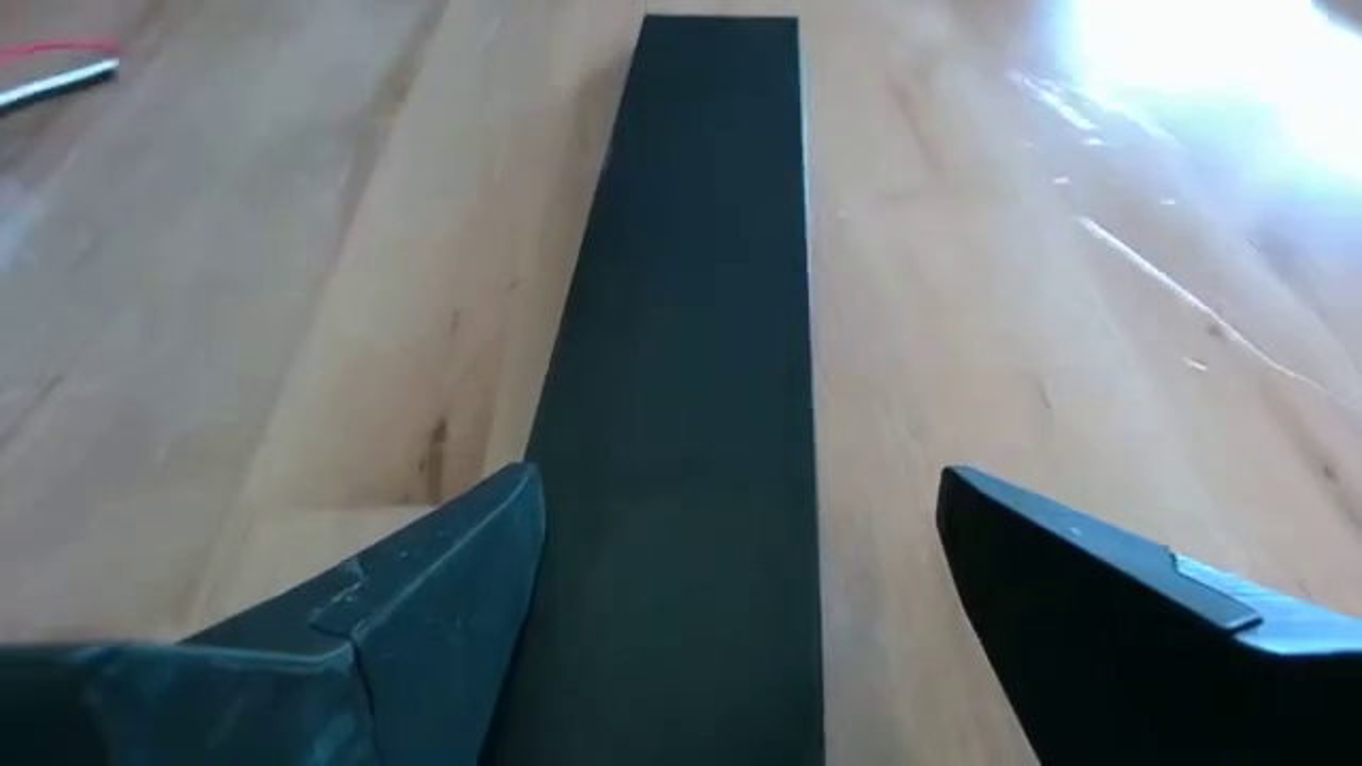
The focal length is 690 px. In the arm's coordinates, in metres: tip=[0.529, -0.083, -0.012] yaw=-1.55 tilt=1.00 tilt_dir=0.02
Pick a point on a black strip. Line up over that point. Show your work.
Black strip: at (669, 667)
Going straight down, the gripper lands at: (743, 501)
Error right in the image: about -0.012 m
Error up in the image: about -0.027 m
Image right, in the arm's axes = (cos(yaw), sin(yaw)) = (cos(-1.55), sin(-1.55)) = (0.021, -1.000)
Image up, in the arm's axes = (-sin(yaw), cos(yaw)) = (1.000, 0.021)
Move = error right * image right + error up * image up = -0.012 * (0.021, -1.000) + (-0.027) * (1.000, 0.021) = (-0.027, 0.011) m
Goal = tip + move = (0.529, -0.083) + (-0.027, 0.011) = (0.502, -0.072) m
Length of the move = sqrt((-0.027)^2 + 0.011^2) = 0.029 m
Lined up already (within 0.02 m)? 0.029 >= 0.02, so no
